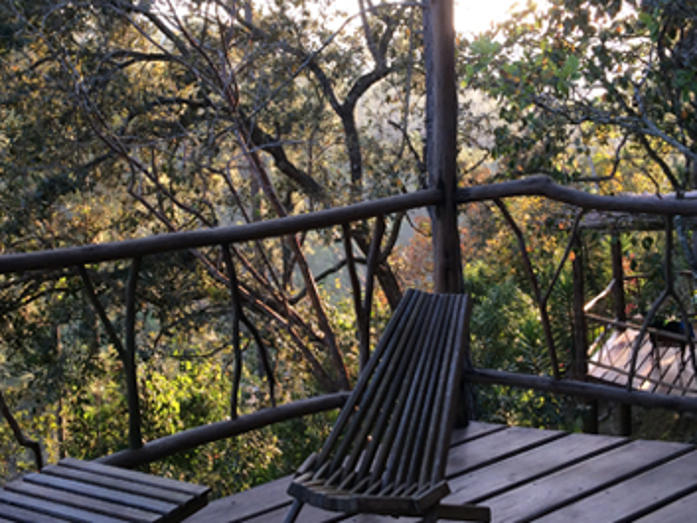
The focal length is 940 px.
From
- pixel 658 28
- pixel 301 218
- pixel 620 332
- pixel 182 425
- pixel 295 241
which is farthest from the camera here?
pixel 620 332

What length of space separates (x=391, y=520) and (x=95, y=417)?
4741 millimetres

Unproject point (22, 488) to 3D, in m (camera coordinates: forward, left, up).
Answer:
(2.23, 0.77, -0.53)

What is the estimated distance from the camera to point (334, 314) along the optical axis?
1037cm

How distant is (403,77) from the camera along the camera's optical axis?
9778 mm

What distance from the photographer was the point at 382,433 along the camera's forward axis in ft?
9.01

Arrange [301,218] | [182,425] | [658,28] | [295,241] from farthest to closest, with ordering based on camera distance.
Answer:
[295,241] → [182,425] → [658,28] → [301,218]

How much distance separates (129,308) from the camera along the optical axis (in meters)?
2.65

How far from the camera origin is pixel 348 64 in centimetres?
974

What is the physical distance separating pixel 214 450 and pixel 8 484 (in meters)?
5.83

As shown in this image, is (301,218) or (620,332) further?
(620,332)

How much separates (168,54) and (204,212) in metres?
1.56

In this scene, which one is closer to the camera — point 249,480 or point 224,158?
point 249,480

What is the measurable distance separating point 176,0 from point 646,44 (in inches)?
166

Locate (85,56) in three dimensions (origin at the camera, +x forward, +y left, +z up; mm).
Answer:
(8612, 2458, 1919)

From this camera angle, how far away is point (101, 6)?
8.30 meters

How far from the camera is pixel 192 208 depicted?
9198 millimetres

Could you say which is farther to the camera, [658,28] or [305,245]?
[305,245]

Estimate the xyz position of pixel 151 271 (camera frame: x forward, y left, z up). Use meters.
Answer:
(8.92, 1.88, -0.09)

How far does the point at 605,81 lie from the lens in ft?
19.8

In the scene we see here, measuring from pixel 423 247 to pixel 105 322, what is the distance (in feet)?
40.6

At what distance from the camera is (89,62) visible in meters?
8.67

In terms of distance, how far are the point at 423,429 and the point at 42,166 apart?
6.59 meters
